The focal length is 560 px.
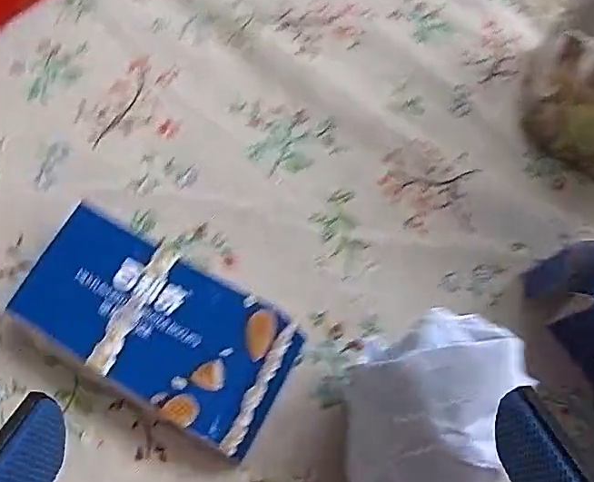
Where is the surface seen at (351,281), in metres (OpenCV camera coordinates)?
(0.023, 0.017, 0.236)

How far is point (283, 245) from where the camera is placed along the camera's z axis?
0.24 metres

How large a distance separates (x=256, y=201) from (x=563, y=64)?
0.19m

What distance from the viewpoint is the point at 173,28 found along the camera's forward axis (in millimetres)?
284

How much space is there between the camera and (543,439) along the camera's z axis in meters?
0.09

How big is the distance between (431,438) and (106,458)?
117mm

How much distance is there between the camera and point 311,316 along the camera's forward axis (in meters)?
0.23

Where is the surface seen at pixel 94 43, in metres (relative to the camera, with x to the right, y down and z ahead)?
(-0.106, -0.105, 0.270)

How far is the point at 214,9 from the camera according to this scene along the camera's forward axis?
0.968 ft

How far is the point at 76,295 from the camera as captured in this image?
0.19m

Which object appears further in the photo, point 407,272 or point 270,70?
point 270,70

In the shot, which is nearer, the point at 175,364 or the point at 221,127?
the point at 175,364

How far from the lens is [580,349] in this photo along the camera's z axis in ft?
0.74

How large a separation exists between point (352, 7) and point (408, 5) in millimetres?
36

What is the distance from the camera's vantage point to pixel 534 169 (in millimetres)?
283

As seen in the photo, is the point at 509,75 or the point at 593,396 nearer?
the point at 593,396

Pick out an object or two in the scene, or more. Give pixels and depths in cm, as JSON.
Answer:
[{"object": "crumpled paper ball", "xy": [429, 418], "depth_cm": 15.4}, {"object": "flat blue box", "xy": [153, 327], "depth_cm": 19.5}, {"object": "floral table", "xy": [200, 54], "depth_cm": 27.8}]

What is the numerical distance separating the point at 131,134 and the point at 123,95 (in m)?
0.03
